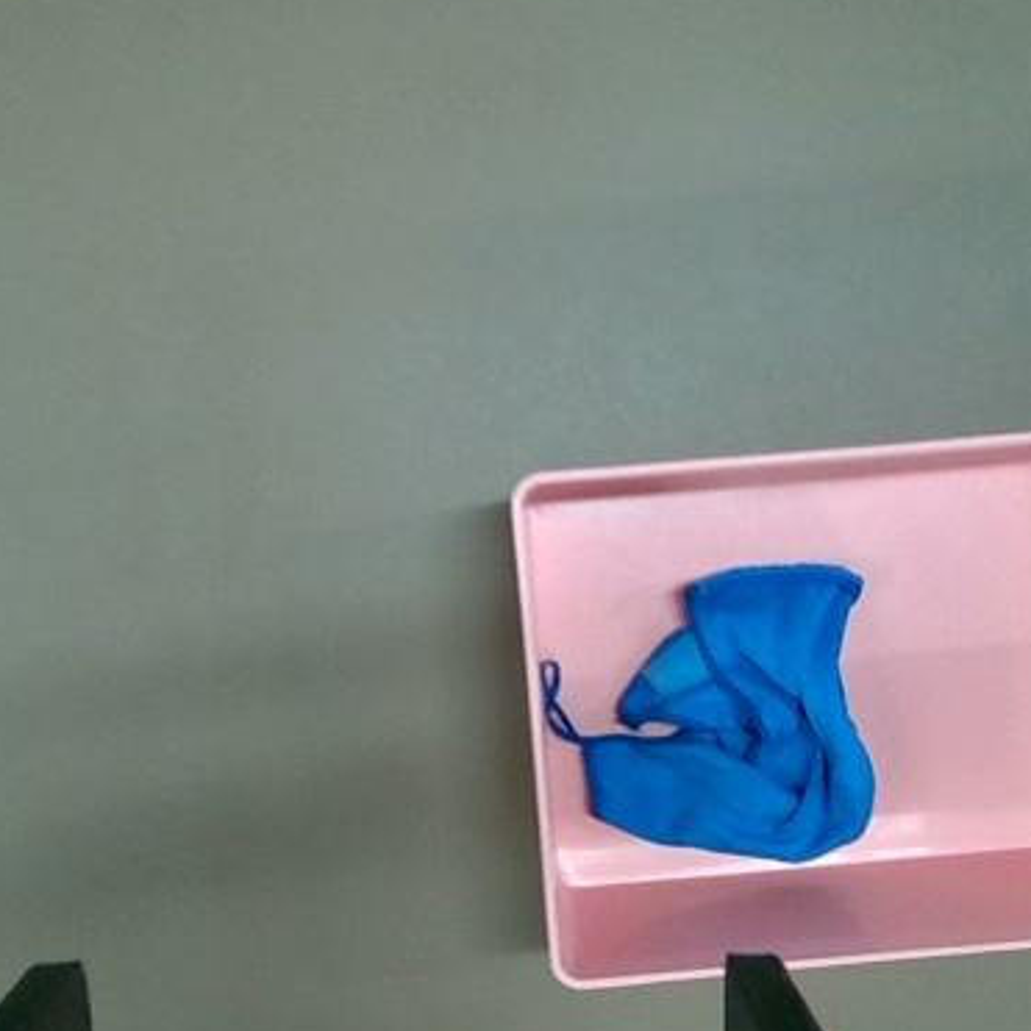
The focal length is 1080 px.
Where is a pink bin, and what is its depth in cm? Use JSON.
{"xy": [862, 932], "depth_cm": 52.8}
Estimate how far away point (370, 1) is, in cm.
55.8
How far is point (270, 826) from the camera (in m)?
0.601
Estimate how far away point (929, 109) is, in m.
0.562
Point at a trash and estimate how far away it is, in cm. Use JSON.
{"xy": [748, 721], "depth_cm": 57.8}
